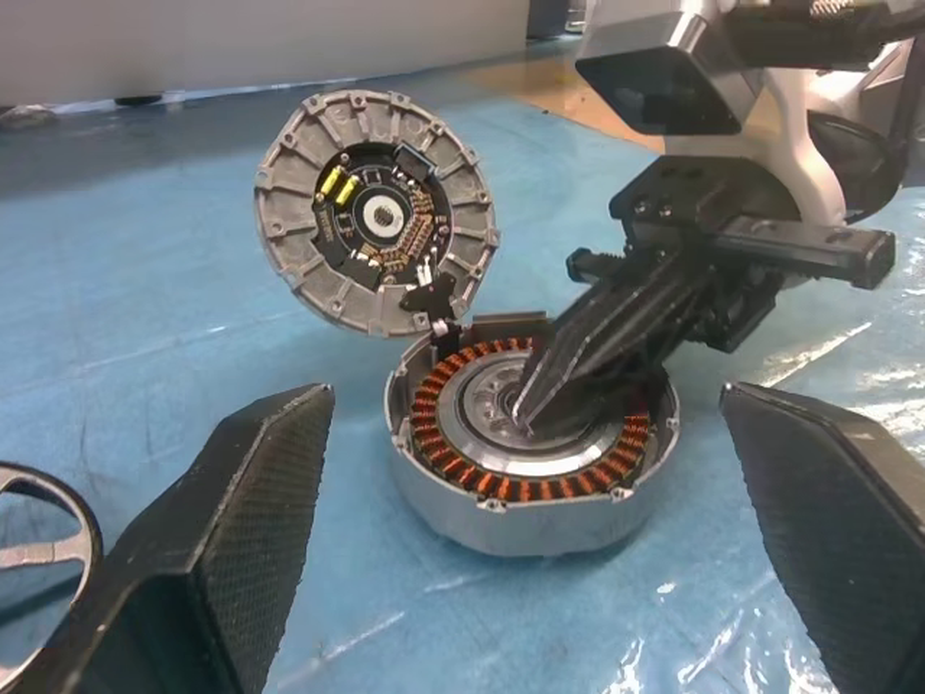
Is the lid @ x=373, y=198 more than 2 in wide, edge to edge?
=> Yes.
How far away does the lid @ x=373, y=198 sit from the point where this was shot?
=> Approximately 8.1 in.
